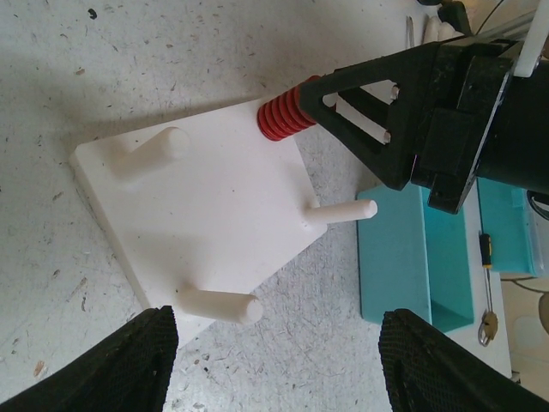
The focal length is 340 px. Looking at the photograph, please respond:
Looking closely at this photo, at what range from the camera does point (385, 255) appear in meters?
0.311

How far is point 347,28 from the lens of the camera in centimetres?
38.6

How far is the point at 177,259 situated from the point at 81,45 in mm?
130

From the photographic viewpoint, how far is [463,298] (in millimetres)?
348

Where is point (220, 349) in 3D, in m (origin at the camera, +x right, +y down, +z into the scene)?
(-0.039, 0.091, 0.218)

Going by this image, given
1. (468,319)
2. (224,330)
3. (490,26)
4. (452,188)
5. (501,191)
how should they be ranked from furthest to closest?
1. (490,26)
2. (501,191)
3. (468,319)
4. (224,330)
5. (452,188)

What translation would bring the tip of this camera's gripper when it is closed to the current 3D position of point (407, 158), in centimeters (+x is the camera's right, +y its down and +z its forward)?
(5.8, -5.8, 5.9)

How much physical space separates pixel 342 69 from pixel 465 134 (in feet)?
0.248

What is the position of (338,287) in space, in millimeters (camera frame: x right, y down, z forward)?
(54, 71, 311)

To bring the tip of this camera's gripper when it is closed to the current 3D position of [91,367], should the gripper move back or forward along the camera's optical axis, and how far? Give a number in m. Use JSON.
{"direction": "back", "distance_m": 0.035}

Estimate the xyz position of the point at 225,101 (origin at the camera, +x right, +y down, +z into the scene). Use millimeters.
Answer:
(-41, -80, 248)

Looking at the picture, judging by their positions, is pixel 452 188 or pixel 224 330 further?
pixel 224 330

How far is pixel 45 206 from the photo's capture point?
16.2cm

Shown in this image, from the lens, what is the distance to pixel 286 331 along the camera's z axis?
26.0 centimetres

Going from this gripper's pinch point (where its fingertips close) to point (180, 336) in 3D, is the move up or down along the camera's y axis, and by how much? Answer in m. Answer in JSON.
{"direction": "down", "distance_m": 0.036}

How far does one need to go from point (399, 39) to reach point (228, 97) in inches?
13.96

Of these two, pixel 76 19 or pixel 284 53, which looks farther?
pixel 284 53

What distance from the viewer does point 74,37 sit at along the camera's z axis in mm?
181

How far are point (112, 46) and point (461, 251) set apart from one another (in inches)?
14.14

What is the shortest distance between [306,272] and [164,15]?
218mm

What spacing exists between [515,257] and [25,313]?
2.240 ft

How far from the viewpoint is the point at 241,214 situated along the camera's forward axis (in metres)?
0.225

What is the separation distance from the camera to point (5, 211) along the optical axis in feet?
0.497

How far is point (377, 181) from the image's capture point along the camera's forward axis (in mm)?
386

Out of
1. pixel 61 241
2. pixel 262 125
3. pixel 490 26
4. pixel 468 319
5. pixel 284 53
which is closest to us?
pixel 61 241

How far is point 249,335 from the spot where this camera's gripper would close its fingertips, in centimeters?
15.2
